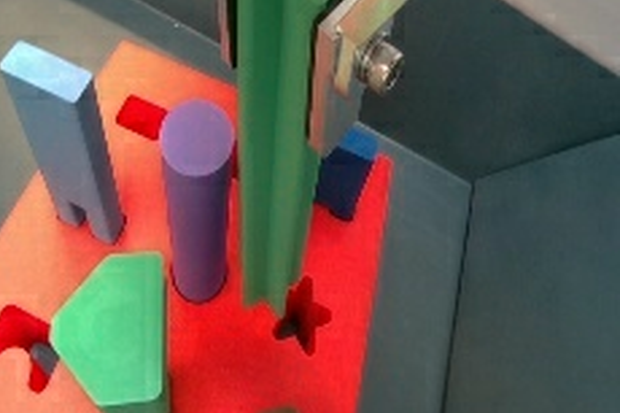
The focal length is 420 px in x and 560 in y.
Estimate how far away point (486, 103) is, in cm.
34.9
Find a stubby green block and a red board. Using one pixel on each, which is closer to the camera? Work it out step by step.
Stubby green block: at (111, 333), depth ≈ 14.2 cm
Red board: at (227, 368), depth ≈ 24.0 cm
Comparison: 14.2 < 24.0
Closer to the camera: stubby green block
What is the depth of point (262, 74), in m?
0.137
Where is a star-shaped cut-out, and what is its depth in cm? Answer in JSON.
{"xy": [303, 317], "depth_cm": 26.8}
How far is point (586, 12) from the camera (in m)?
0.062
